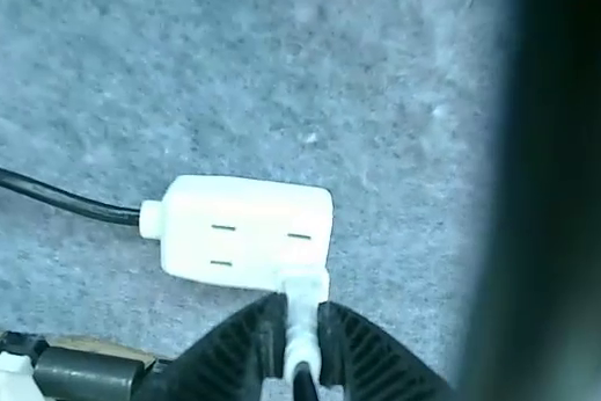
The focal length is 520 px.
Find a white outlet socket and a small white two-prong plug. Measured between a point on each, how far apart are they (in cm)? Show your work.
White outlet socket: at (247, 231), depth ~ 15.2 cm
Small white two-prong plug: at (301, 348), depth ~ 11.8 cm
Difference in the image plane ~ 3.1 cm
Depth difference = 15.2 - 11.8 = 3.4 cm
Total distance = sqrt(difference in the image plane**2 + depth difference**2) = sqrt(3.1**2 + 3.4**2) = 4.6 cm
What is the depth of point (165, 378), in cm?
9.8
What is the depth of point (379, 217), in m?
0.169
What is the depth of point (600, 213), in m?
0.168
